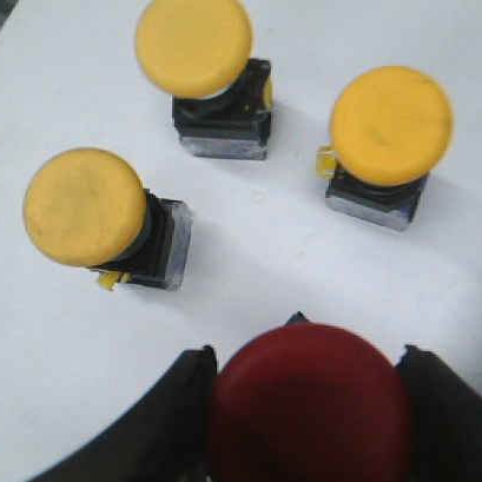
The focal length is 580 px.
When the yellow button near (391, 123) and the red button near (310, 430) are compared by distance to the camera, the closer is the red button.
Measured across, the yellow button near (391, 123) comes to 38 millimeters.
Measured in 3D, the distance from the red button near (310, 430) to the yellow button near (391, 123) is 107 millimeters.
